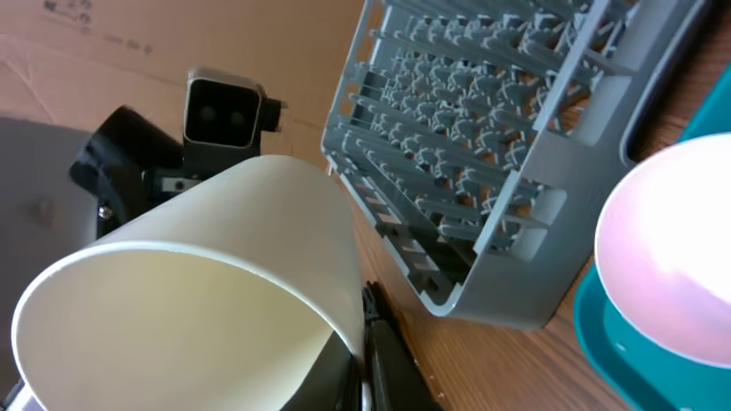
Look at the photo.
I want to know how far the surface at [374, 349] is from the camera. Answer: The camera is 76 mm from the surface at [374, 349].
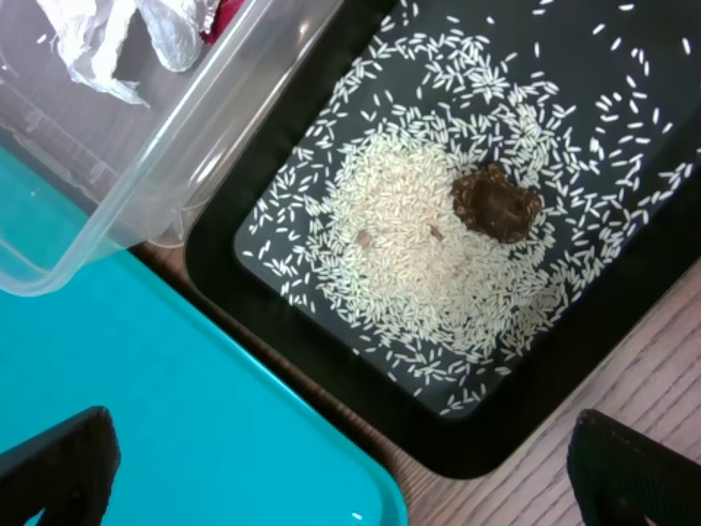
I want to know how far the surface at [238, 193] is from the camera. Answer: The camera is 243 mm from the surface at [238, 193].
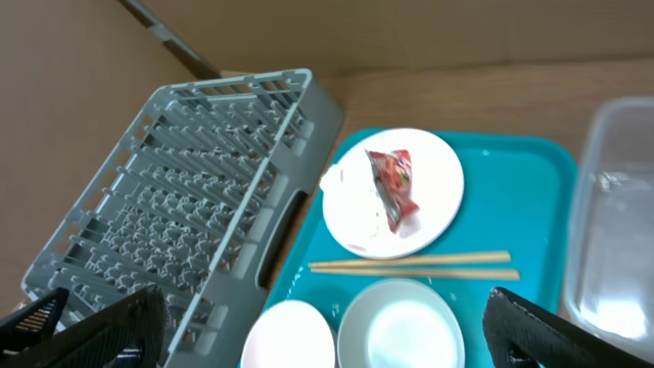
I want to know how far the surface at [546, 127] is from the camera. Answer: The camera is 390 mm from the surface at [546, 127].
